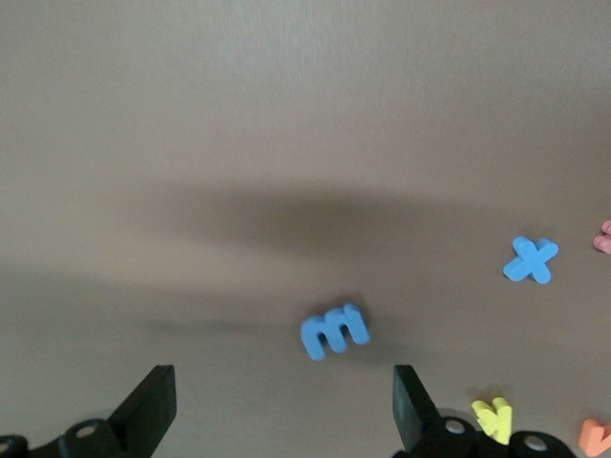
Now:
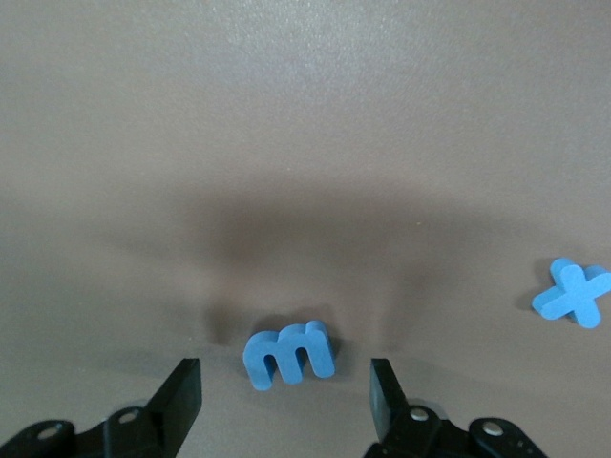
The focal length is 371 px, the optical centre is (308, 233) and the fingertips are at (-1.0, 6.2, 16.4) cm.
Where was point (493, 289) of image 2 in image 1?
[474, 264]
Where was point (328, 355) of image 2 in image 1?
[364, 327]
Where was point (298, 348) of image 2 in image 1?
[341, 325]
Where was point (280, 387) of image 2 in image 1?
[331, 356]
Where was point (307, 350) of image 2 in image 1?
[348, 326]
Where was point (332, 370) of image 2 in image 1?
[368, 338]
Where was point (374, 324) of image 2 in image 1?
[394, 301]
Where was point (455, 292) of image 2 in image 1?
[448, 269]
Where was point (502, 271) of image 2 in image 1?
[479, 250]
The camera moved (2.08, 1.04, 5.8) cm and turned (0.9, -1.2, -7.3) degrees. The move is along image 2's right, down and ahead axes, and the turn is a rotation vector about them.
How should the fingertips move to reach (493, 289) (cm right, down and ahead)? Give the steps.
Match in image 1: (474, 264)
Lens distortion: small
Corrected for the turn = (474, 264) rotated by (-0.9, 1.2, 7.3) degrees = (478, 292)
Disparity in x = 478 - 493 = -15 px
Pixels from centre = 478 - 308 = 170 px
Depth = (focal length · move right - pixels from centre · move ahead) / disparity = (371 · 2.08 - 170 · 5.8) / (-15) = (771.68 - 986) / (-15) = -214.32 / (-15) = 14.3 cm
Right of the camera = (x - centre x) · depth / focal length = (493 - 308) · 14.3 / 371 = 7.1 cm
Down from the camera = (y - centre y) · depth / focal length = (289 - 233) · 14.3 / 371 = 2.2 cm
Offset = (right, down, depth) - fingertips = (7.1, 2.2, 14.3) - (-1.0, 6.2, 16.4) = (8.1, -4.0, -2.1) cm
Between the fingers? no
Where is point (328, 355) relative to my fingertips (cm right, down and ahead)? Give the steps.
Match in image 1: (364, 327)
Lens distortion: small
Corrected for the turn = (364, 327) rotated by (-0.9, 1.2, 7.3) degrees = (359, 340)
Disparity in x = 359 - 328 = 31 px
Pixels from centre = 359 - 308 = 51 px
Depth = (focal length · move right - pixels from centre · move ahead) / disparity = (371 · 2.08 - 51 · 5.8) / 31 = (771.68 - 295.8) / 31 = 475.88 / 31 = 15.4 cm
Right of the camera = (x - centre x) · depth / focal length = (328 - 308) · 15.4 / 371 = 0.8 cm
Down from the camera = (y - centre y) · depth / focal length = (355 - 233) · 15.4 / 371 = 5.1 cm
Offset = (right, down, depth) - fingertips = (0.8, 5.1, 15.4) - (-1.0, 6.2, 16.4) = (1.8, -1.1, -1.0) cm
Between the fingers? maybe
